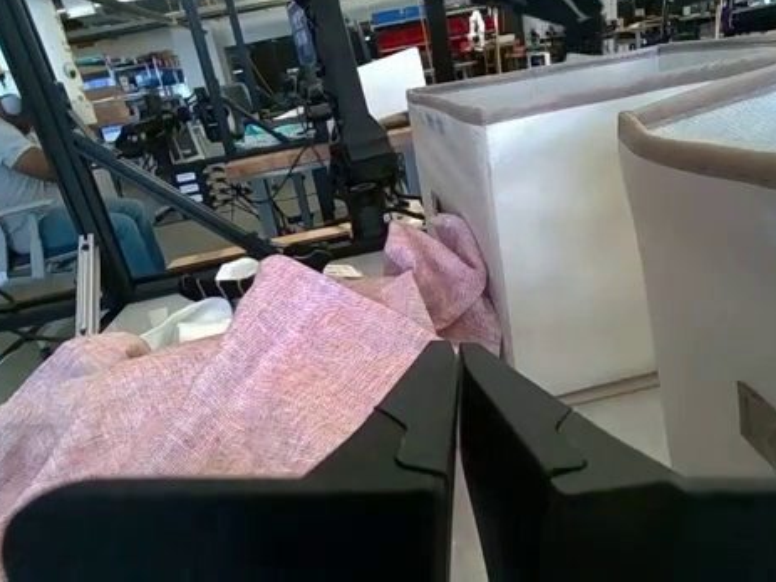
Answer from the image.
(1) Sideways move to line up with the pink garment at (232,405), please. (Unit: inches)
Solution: 4.0 to the left
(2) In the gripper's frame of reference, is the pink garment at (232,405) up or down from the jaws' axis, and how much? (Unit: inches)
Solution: 4.1 down
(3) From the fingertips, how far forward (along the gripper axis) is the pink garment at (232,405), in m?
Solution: 0.145
